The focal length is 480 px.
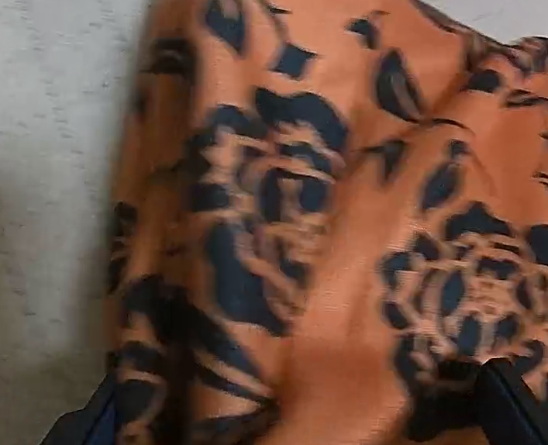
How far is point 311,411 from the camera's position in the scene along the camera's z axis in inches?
3.29

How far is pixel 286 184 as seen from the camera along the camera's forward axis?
101 millimetres

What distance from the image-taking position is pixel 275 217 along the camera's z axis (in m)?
0.10

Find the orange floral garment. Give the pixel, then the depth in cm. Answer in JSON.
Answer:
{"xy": [390, 324], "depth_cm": 9.6}

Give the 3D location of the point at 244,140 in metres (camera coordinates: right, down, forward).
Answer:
(-0.006, -0.017, 0.100)

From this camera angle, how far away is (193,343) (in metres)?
0.09

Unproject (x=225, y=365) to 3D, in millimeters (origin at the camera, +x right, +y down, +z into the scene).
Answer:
(-9, 26, 84)

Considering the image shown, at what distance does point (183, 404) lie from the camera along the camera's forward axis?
0.09 meters

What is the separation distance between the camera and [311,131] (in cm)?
10.9

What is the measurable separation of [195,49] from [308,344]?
0.237 feet

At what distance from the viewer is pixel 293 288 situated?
9.4cm

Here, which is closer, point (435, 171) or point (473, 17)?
point (435, 171)

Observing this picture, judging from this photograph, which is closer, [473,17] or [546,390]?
[546,390]

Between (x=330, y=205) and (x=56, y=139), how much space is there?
9.6 cm

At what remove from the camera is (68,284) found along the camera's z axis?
4.90 inches

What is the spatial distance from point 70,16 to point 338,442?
18.0 centimetres

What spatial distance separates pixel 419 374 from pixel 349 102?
0.07 meters

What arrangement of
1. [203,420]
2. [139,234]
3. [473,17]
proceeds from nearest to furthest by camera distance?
[203,420] < [139,234] < [473,17]
